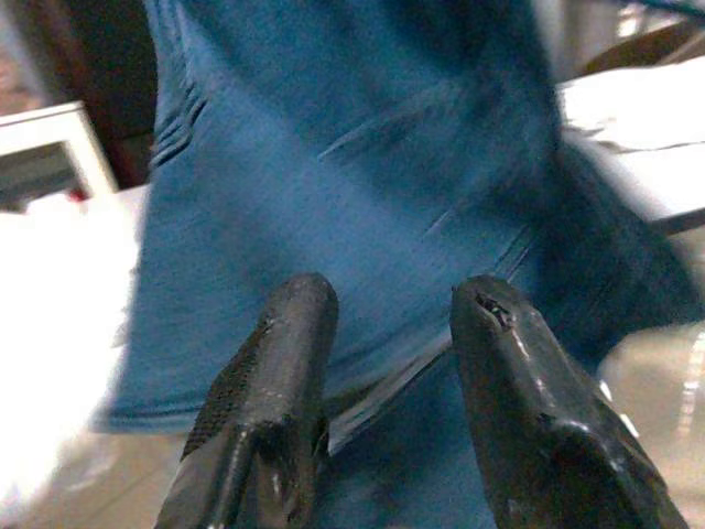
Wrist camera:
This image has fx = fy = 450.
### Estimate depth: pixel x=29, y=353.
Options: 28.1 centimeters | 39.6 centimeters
28.1 centimeters

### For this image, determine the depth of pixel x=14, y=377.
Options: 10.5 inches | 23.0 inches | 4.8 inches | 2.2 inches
10.5 inches

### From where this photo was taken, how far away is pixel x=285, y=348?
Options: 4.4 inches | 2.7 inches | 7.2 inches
2.7 inches

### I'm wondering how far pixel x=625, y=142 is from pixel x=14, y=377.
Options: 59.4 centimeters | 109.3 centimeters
59.4 centimeters

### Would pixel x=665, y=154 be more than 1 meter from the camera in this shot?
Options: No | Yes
No

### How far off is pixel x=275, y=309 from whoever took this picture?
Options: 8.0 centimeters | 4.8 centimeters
8.0 centimeters

